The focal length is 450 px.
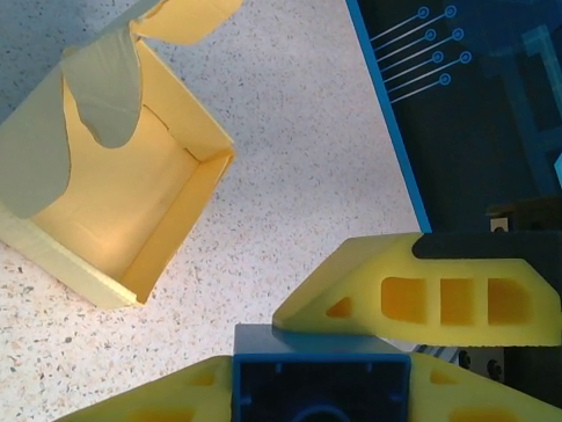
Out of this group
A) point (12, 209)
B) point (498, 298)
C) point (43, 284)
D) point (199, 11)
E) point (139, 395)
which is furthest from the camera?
point (199, 11)

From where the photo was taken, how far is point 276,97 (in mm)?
490

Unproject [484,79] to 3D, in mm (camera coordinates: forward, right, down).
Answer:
(660, 308, -199)

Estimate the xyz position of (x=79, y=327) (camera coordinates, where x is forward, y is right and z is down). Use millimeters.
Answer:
(277, -120, 70)

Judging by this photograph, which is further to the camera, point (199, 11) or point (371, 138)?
point (371, 138)

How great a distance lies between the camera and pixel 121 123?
14.6 cm

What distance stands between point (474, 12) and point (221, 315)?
0.59 m

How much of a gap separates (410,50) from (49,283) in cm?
64.2

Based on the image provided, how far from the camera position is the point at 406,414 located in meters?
0.07

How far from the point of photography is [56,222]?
0.28 metres

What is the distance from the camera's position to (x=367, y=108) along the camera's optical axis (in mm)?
661

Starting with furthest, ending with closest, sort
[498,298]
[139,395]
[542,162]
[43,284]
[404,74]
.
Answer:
[404,74] → [542,162] → [43,284] → [498,298] → [139,395]

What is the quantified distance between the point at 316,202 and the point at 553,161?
14.98 inches

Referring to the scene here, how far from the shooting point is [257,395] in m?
0.08

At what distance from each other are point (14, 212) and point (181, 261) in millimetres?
148

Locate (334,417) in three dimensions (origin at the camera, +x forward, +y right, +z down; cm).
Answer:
(7.8, 0.9, 3.6)

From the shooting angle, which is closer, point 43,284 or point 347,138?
point 43,284

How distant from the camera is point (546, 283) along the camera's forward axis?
0.10m

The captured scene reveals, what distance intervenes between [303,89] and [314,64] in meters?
0.06

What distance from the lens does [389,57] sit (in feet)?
2.43

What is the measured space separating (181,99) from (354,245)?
0.26 metres

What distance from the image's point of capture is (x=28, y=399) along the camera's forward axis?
24.7cm

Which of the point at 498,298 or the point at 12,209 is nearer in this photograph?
the point at 498,298
